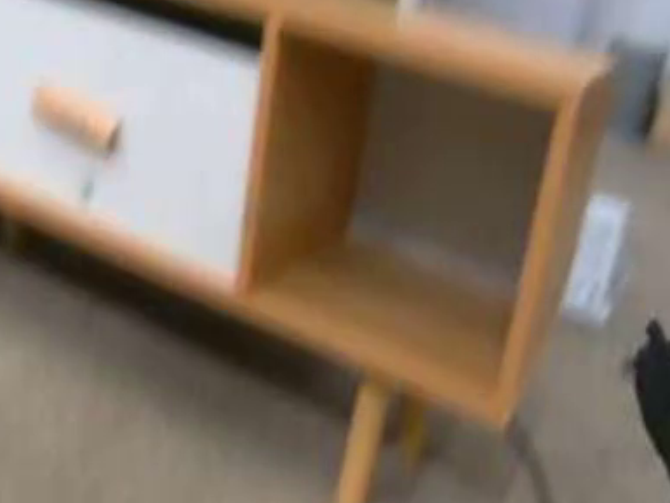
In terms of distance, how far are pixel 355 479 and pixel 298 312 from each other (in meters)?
0.153

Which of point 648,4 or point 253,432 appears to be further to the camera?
point 648,4

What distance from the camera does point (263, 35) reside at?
89.3 cm

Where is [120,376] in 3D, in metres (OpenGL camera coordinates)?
(-0.275, -0.121, -1.056)

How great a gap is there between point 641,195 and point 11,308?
202.8 centimetres

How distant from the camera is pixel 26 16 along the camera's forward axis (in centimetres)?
99.9

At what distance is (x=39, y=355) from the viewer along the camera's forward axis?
1048mm

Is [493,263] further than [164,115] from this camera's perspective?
Yes

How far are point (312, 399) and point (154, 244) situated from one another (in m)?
0.294

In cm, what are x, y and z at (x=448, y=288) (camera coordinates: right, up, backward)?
(13.7, -3.8, -108.8)

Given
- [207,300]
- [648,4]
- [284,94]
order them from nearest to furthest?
[284,94] → [207,300] → [648,4]

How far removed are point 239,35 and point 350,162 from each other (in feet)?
0.866

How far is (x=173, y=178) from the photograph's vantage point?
937 mm

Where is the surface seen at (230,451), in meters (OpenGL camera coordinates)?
(-0.124, -0.177, -0.974)

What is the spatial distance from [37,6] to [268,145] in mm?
326

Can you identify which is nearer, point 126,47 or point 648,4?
point 126,47

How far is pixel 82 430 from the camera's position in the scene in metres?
0.940

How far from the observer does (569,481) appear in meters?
1.112

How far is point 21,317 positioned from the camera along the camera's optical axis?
3.691ft

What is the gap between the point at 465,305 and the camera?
3.420 ft

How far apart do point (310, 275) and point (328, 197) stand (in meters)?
0.102

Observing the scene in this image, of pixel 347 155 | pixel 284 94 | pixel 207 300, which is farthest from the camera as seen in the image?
pixel 207 300

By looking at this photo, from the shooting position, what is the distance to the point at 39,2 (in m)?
0.990
